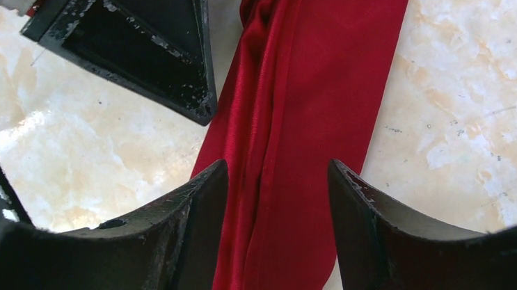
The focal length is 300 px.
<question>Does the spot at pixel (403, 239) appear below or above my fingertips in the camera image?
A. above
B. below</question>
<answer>B</answer>
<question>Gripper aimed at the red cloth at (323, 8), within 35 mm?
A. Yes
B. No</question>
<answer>B</answer>
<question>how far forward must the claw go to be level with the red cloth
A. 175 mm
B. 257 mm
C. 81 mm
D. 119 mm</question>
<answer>C</answer>
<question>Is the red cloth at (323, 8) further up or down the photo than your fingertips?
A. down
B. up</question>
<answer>B</answer>
